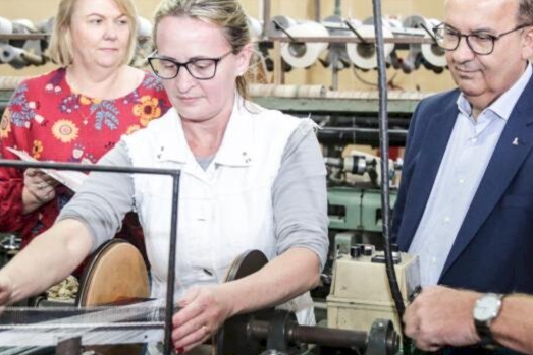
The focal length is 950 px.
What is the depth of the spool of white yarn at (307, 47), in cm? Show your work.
Edge pixels: (280, 45), (327, 45)
Real size ~ 26.2 cm
Size in the image = 327 - 280 = 47 px
Depth = focal length * real size / size in the image = 950 * 26.2 / 47 = 529.6 cm
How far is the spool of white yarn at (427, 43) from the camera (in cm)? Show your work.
Edge pixels: (415, 15), (440, 72)
Real size ~ 31.7 cm
Size in the image = sqrt((440 - 415)**2 + (72 - 15)**2) = 62 px
Depth = focal length * real size / size in the image = 950 * 31.7 / 62 = 485.7 cm
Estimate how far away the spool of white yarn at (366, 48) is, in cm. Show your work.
Edge pixels: (344, 45), (395, 46)
Real size ~ 26.7 cm
Size in the image = sqrt((395 - 344)**2 + (46 - 45)**2) = 51 px
Depth = focal length * real size / size in the image = 950 * 26.7 / 51 = 497.4 cm
